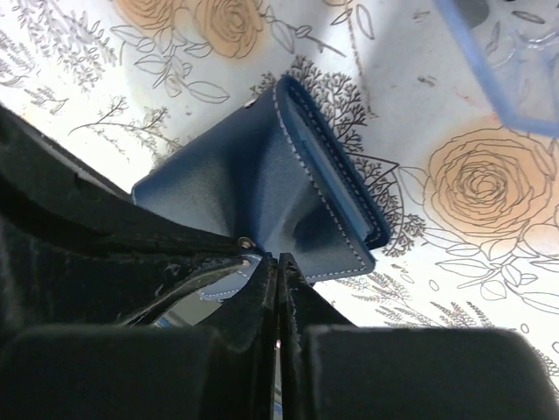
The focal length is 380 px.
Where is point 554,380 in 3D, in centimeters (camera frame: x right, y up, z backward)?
(10.5, -6.5, -14.2)

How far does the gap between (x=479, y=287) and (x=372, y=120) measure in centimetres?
7.4

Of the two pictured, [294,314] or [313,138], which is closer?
[294,314]

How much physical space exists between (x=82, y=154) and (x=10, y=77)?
0.200ft

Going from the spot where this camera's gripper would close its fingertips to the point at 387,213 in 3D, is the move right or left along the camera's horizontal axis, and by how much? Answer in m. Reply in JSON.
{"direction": "right", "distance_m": 0.041}

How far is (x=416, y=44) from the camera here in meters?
0.112

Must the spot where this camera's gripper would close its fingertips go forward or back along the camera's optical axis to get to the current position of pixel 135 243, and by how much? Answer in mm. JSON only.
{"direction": "back", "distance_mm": 43}

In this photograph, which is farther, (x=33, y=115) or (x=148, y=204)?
(x=33, y=115)

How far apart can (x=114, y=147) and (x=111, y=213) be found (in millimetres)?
115

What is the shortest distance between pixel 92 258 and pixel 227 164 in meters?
0.070

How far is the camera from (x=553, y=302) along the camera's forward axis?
128mm

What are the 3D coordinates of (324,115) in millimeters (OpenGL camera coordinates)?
(16, 34, -136)

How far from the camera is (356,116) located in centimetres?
13.1

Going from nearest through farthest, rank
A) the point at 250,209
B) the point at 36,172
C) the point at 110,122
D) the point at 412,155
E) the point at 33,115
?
the point at 36,172
the point at 412,155
the point at 250,209
the point at 110,122
the point at 33,115

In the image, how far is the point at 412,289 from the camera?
15.4cm

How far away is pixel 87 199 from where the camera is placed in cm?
9.6

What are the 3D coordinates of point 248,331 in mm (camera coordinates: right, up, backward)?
(-6, -24, -75)

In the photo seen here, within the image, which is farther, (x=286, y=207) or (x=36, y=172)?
(x=286, y=207)

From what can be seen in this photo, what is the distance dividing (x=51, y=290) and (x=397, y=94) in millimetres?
108

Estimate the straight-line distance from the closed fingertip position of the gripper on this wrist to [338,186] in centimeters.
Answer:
3.7

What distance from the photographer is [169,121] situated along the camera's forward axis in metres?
0.175

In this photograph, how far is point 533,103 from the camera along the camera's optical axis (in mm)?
104

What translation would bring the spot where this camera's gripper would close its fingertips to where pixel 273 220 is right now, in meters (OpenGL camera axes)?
(-0.002, 0.016, 0.000)

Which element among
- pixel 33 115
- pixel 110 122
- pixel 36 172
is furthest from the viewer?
pixel 33 115

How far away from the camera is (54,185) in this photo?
85 millimetres

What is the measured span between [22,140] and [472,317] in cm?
15.6

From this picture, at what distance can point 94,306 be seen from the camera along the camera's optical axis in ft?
0.260
